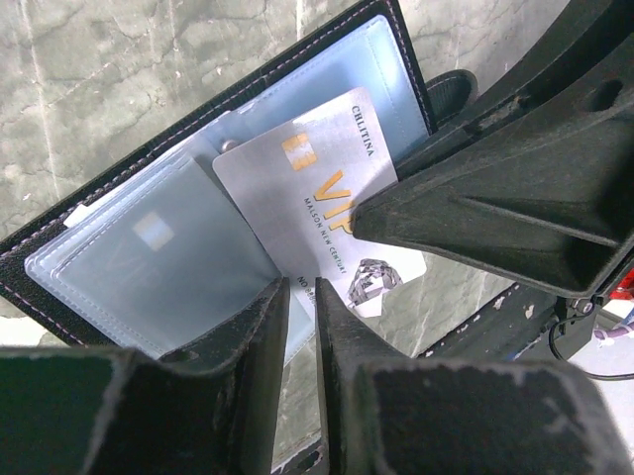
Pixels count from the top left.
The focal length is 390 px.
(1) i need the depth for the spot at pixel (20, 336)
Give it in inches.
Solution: ~5 inches
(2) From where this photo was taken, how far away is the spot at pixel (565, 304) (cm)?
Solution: ~28 centimetres
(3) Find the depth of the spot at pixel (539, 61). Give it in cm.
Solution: ~12 centimetres
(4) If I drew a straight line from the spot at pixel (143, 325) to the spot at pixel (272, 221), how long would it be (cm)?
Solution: ~6 centimetres
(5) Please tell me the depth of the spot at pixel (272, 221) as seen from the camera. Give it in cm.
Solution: ~14 centimetres
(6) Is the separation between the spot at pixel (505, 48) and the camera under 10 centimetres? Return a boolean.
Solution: False
